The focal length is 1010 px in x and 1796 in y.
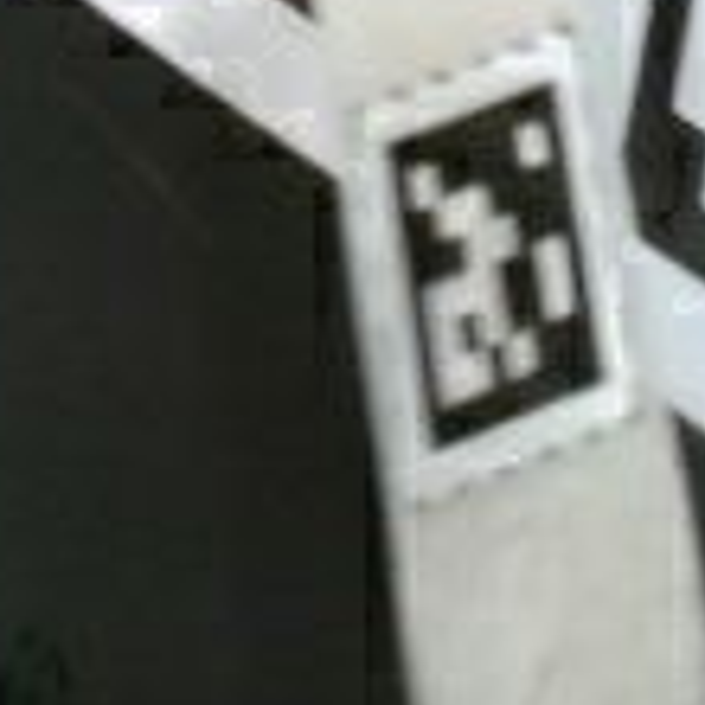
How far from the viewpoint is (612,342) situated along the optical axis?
106 mm

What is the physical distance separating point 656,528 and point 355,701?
0.147 ft

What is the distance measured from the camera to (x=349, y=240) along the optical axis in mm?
139

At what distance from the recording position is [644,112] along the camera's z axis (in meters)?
0.138

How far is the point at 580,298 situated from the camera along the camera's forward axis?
10.7 centimetres

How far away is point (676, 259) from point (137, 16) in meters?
0.078

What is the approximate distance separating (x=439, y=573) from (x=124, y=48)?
0.222 feet

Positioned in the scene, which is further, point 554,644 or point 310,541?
point 310,541

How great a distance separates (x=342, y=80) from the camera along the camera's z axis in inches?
4.34

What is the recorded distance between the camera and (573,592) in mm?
103

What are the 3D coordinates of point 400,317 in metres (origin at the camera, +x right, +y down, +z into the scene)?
(0.005, -0.002, 0.107)

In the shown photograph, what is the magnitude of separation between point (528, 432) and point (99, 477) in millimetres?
61

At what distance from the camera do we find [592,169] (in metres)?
0.108

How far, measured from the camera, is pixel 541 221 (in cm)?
10.8

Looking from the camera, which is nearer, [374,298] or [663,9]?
[374,298]

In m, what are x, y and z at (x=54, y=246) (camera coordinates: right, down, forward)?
(-0.040, -0.008, 0.141)

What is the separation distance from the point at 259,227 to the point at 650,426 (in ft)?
0.191

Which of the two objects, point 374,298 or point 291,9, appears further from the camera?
point 291,9

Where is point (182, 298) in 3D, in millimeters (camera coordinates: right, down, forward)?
(-23, -4, 140)

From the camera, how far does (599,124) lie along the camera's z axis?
0.108 m
